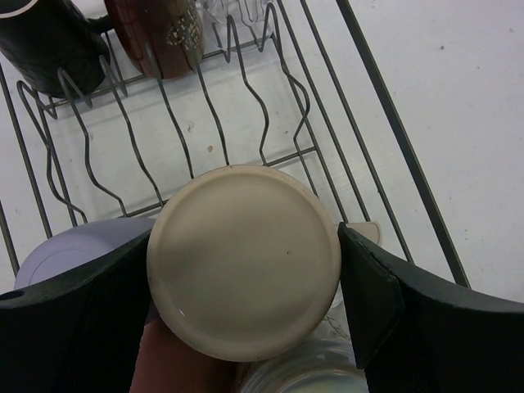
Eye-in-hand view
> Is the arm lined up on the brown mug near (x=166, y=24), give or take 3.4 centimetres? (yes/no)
no
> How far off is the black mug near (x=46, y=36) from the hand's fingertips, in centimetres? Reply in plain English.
The black mug near (x=46, y=36) sits 19.8 centimetres from the gripper's fingertips.
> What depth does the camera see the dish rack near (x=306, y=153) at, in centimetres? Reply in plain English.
In this image, the depth of the dish rack is roughly 29.0 centimetres.
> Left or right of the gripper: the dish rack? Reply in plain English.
To line up with the dish rack, the gripper must shift right.
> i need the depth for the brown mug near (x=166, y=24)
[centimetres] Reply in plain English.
The brown mug near (x=166, y=24) is at a depth of 21.6 centimetres.
